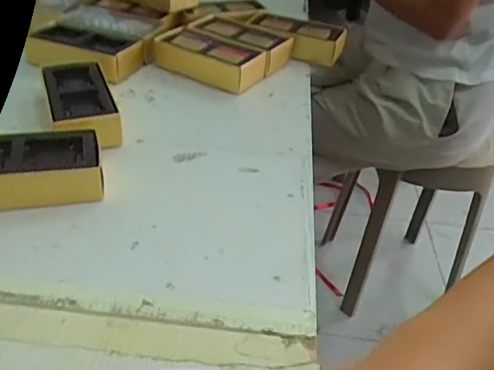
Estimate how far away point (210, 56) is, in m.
0.547
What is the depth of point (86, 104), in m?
0.441
